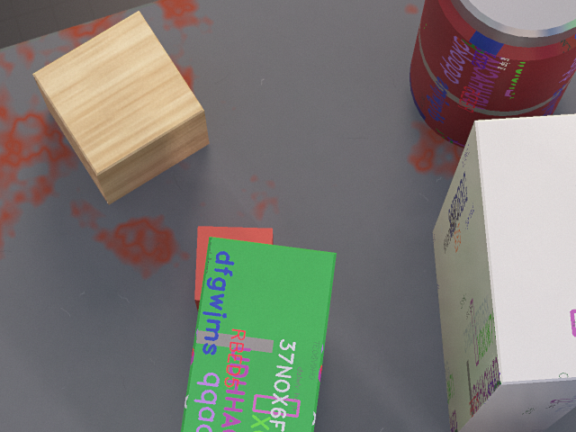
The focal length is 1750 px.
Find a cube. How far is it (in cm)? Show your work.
Location: (123, 107)
Edges: (68, 140), (179, 73)
Size in pixels = sqrt((179 - 68)^2 + (140 - 73)^2) = 130 px
True size: about 5.5 cm
Distance = focal length * true size / size in pixels = 1750 * 5.5 / 130 = 74.0 cm
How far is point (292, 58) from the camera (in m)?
0.771
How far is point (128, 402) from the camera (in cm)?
73.6
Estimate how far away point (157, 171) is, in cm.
75.3
